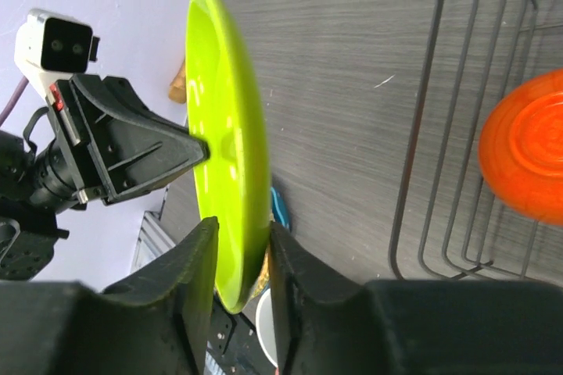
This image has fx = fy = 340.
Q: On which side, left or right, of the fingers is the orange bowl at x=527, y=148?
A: right
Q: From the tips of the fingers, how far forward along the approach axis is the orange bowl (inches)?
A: 2.8 inches
